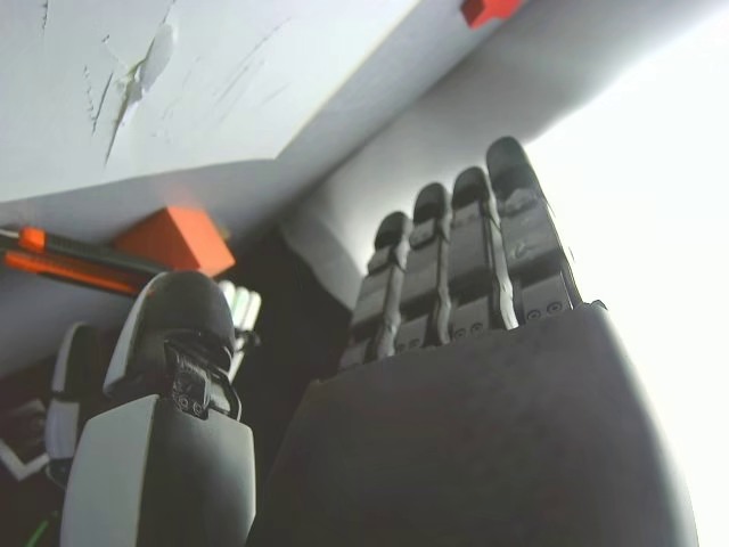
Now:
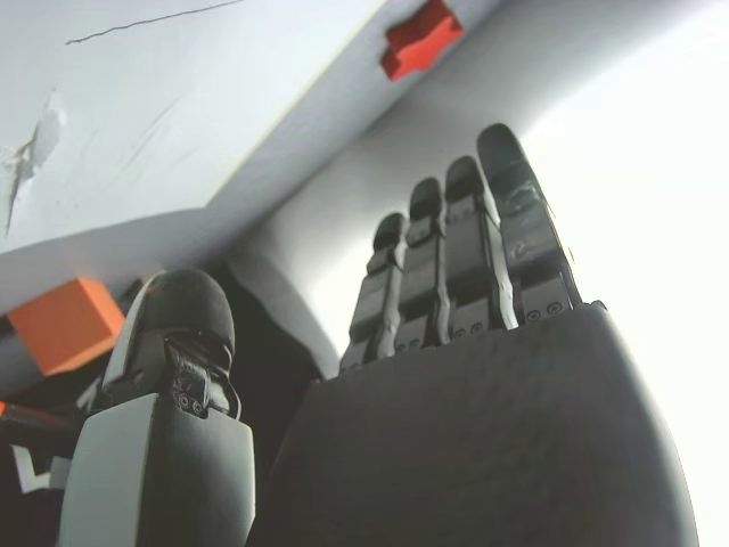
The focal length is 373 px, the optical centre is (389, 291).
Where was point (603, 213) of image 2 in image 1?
[681, 179]
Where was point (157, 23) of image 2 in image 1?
out of view
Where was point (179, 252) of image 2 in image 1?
[242, 208]
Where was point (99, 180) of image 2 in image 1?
[193, 114]
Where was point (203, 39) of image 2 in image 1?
out of view
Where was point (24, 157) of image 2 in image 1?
[135, 77]
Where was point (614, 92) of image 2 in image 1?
[707, 46]
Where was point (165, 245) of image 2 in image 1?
[232, 198]
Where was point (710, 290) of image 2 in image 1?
out of view
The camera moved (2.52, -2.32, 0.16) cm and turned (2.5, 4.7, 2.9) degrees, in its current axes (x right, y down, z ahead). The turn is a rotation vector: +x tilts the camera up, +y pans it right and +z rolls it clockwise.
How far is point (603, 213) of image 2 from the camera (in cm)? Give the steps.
Match in image 1: (681, 179)
Lens distortion: small
Corrected for the turn = (681, 179) rotated by (-2.5, -4.7, -2.9) degrees = (626, 189)
Shift in y = 189 - 213 = -24 px
Pixels from centre = 189 - 291 = -102 px
Depth = (focal length · move down - pixels from centre · move ahead) / shift = (373 · (-2.32) - (-102) · 0.16) / (-24) = (-865.36 - (-16.32)) / (-24) = -849.04 / (-24) = 35.4 cm
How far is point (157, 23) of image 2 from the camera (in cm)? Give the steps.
Match in image 1: out of view, so can't triangulate
Estimated depth ≈ 13.0 cm
